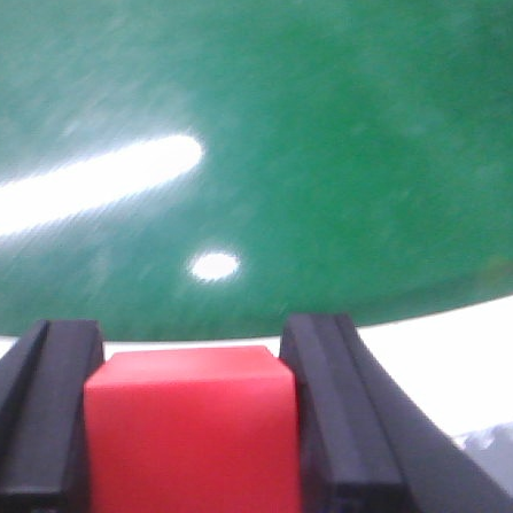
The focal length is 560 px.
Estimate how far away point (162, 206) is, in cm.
39.9
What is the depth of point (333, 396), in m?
0.09
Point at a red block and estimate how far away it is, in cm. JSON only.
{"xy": [191, 429], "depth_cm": 9.3}
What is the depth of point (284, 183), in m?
0.41
